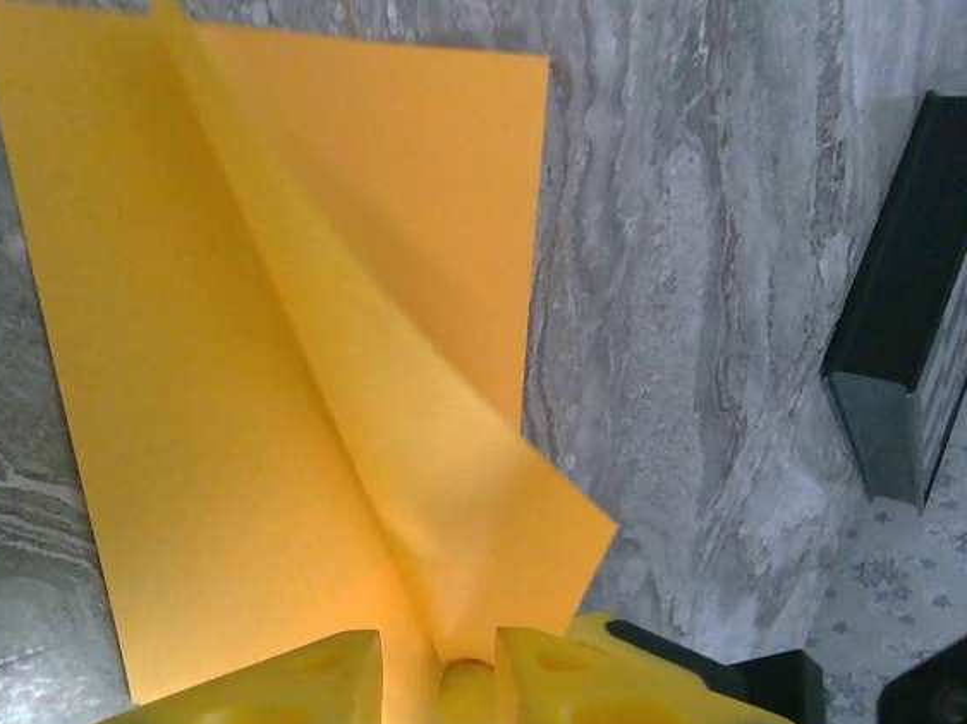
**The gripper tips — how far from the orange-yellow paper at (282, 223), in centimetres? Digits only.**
6.7

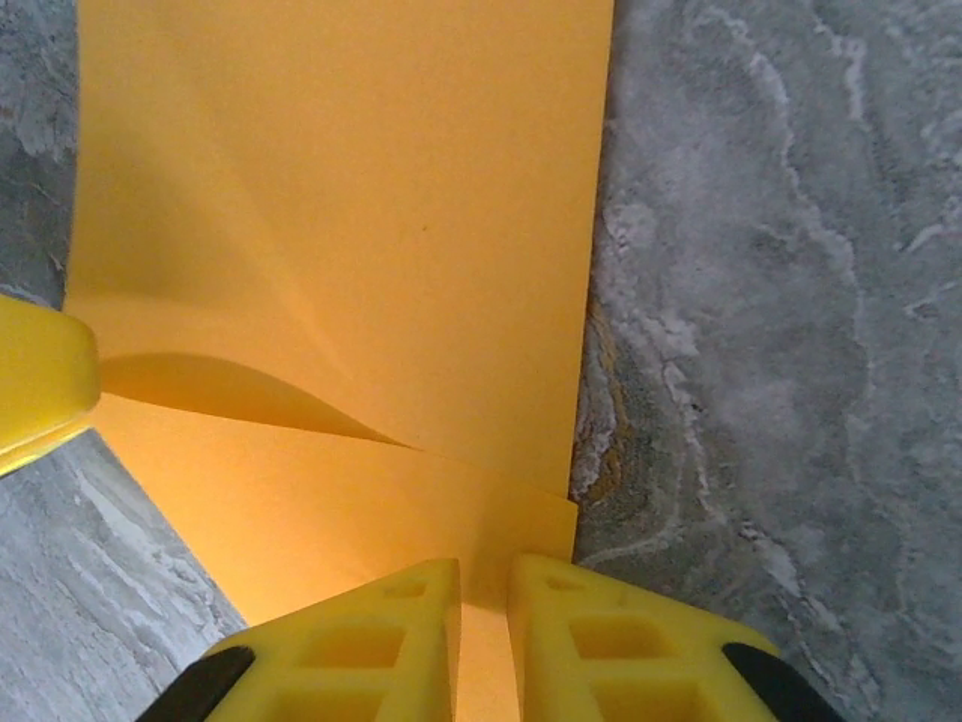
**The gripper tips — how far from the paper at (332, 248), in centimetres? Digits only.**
5.9

